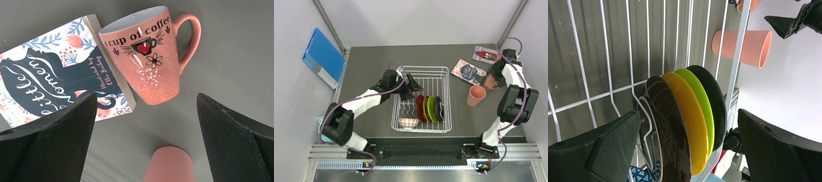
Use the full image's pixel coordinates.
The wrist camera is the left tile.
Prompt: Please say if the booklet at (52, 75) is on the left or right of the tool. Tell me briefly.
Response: Left for the booklet at (52, 75).

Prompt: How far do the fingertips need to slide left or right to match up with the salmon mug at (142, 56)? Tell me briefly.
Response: Around 4 millimeters to the left.

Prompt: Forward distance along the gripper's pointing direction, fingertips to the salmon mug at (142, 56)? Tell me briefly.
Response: About 32 millimeters.

